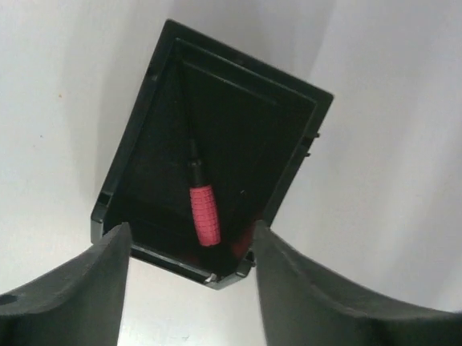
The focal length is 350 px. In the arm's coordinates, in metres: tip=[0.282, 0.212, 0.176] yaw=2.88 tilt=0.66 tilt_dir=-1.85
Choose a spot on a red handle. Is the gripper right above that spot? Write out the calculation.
Red handle: at (204, 206)
Where the gripper would land: (189, 170)
Gap right in the image ≈ 0.013 m
Gap up in the image ≈ -0.030 m
Image right, in the arm's axes = (cos(yaw), sin(yaw)) = (cos(2.88), sin(2.88)) = (-0.966, 0.259)
Image up, in the arm's axes = (-sin(yaw), cos(yaw)) = (-0.259, -0.966)
Move = gap right · image right + gap up · image up = 0.013 · (-0.966, 0.259) + (-0.030) · (-0.259, -0.966) = (-0.005, 0.032) m
Target = tip + move = (0.282, 0.212) + (-0.005, 0.032) = (0.277, 0.244) m
Distance to move = √((-0.005)² + 0.032²) = 0.032 m
Lined up (within 0.02 m)? 0.032 ≥ 0.02, so no
